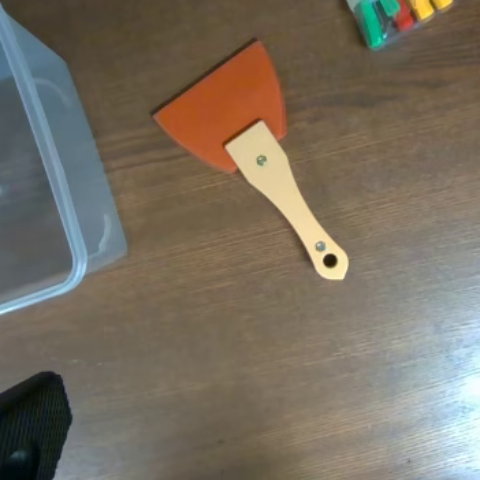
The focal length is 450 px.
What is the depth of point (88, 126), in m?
0.34
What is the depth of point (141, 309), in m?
0.35
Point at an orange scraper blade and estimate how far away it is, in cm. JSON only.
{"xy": [234, 99], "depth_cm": 33.1}
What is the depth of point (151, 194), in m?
0.35
